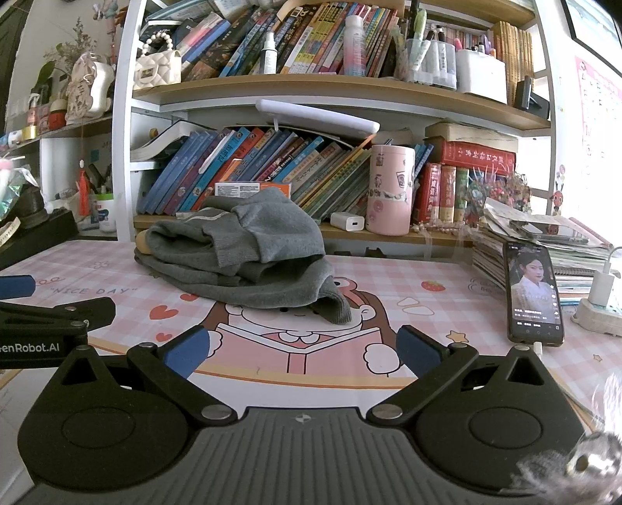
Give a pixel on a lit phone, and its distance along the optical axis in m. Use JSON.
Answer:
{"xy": [535, 291], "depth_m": 0.261}

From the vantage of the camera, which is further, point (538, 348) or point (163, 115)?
point (163, 115)

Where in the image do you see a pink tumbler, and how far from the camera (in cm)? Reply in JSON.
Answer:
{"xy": [391, 190], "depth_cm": 48.3}

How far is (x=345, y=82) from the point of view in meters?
0.448

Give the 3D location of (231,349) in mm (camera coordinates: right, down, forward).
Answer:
(-61, 81, 246)

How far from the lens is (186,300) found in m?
0.326

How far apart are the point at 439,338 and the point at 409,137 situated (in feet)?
1.648

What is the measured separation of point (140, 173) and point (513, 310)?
75.2 cm

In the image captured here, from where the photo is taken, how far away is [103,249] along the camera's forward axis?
0.496 metres

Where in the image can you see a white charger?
[601, 295]

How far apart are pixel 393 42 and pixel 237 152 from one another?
419mm

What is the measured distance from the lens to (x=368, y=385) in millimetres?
207

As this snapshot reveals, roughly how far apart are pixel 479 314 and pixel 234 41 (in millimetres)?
673

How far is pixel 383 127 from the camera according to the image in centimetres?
62.6

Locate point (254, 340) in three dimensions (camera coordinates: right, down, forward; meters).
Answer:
(-0.043, 0.077, 0.261)

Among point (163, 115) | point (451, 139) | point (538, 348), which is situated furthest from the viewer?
point (163, 115)

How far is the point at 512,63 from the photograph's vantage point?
1.343 ft

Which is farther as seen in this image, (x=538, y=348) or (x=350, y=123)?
(x=350, y=123)

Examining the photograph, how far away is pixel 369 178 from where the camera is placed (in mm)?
518

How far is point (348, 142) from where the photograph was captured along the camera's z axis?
0.566m
